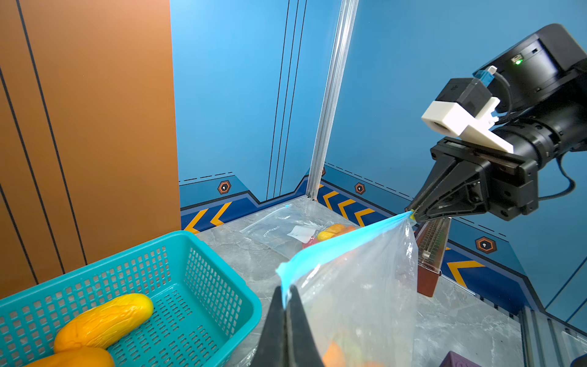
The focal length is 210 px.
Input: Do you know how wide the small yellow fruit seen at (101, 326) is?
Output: 6.0cm
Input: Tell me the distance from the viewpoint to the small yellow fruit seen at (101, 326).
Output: 31.3cm
